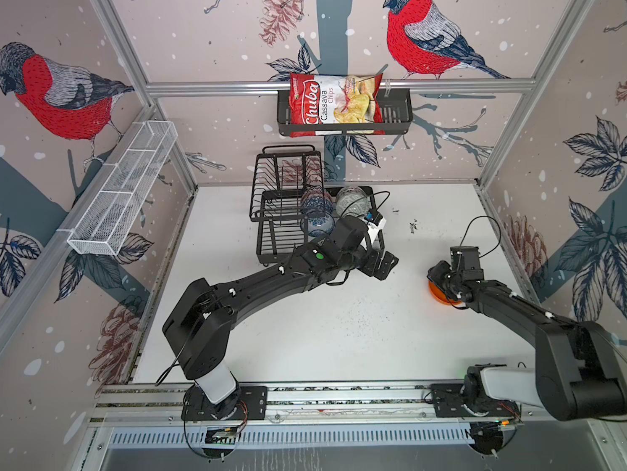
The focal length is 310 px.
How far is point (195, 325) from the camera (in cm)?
47.0
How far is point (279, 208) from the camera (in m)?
0.907
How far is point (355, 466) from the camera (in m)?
0.664
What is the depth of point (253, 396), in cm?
74.5
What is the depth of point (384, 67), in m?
0.957
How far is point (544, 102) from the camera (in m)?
0.977
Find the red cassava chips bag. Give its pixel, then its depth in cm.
(315, 99), 90.5 cm
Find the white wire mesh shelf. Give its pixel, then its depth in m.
(108, 219), 0.730 m
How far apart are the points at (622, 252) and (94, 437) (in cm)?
128.4
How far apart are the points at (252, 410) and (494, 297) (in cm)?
60.5
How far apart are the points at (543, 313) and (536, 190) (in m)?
0.577
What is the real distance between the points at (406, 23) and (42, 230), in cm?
102.7
